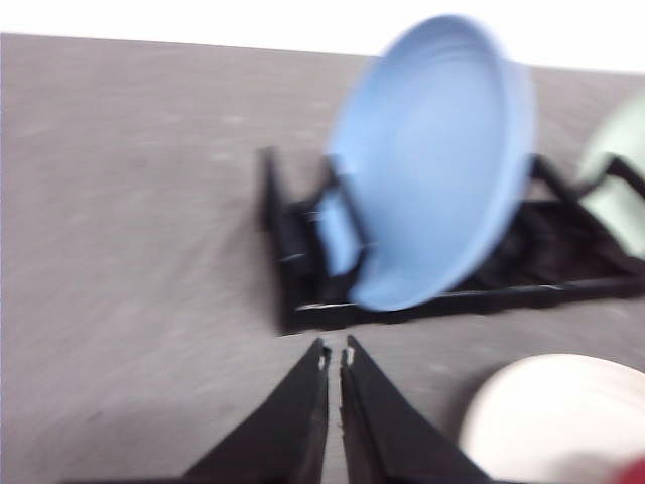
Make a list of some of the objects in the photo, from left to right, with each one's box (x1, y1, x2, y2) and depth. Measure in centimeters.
black dish rack: [260, 148, 645, 333], 41.1 cm
blue plate: [317, 16, 533, 311], 32.6 cm
white plate: [460, 355, 645, 484], 30.2 cm
pale green plate: [579, 92, 645, 259], 43.9 cm

